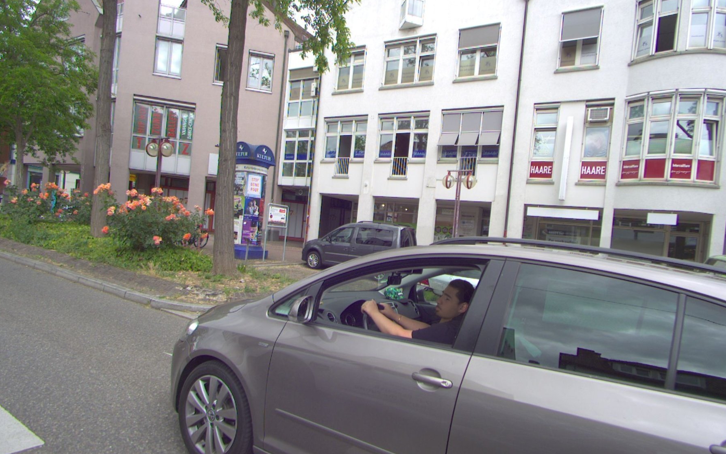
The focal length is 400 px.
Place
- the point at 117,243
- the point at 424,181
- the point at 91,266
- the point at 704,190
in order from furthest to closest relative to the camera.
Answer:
1. the point at 424,181
2. the point at 704,190
3. the point at 117,243
4. the point at 91,266

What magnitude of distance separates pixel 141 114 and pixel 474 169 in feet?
61.5

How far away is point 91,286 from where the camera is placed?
748 cm

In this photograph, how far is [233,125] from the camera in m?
8.89

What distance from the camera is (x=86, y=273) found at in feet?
27.1

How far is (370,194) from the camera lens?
19.7m

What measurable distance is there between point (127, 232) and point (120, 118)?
17194mm

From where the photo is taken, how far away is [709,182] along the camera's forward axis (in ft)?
42.8

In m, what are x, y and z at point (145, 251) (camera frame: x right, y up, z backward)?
(-5.07, -0.54, -9.47)

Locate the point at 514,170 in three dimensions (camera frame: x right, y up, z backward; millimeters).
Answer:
(6157, 2178, -16191)

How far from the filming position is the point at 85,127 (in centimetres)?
1999

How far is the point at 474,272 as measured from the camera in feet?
6.61

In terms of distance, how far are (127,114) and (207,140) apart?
442 cm

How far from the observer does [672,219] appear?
1314 cm

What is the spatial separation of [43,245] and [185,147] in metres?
14.1

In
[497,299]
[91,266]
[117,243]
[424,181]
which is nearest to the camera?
[497,299]

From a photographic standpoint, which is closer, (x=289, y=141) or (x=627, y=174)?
(x=627, y=174)

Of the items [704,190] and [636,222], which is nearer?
[704,190]

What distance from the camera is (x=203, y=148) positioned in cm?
2372

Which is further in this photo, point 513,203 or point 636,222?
point 636,222

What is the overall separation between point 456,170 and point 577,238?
6.04 metres

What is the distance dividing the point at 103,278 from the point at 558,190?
1487 cm

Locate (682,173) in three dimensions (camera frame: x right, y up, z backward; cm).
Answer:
(1061, 170, -1316)
